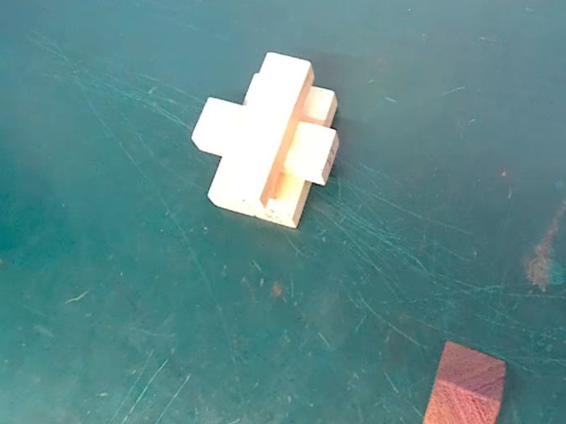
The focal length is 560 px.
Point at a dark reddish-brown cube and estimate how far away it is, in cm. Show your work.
Position in the image: (470, 378)
Edges: (434, 386), (500, 408)
Apparent size = sqrt((500 - 434)^2 + (408 - 386)^2) = 70 px
True size: about 2.9 cm
Distance from the camera = focal length * true size / apparent size = 560 * 2.9 / 70 = 23.2 cm
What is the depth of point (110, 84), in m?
0.353
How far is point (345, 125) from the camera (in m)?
0.323
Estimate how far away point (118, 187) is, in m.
0.326
